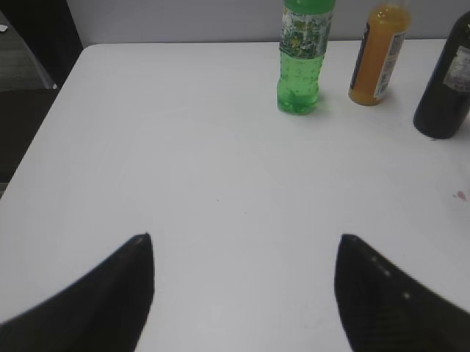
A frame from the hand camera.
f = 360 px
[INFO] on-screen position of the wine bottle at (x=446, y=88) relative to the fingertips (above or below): above
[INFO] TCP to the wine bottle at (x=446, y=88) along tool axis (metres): 0.294
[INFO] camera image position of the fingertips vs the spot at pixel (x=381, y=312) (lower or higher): higher
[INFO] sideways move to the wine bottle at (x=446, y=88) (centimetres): 21.9 to the right
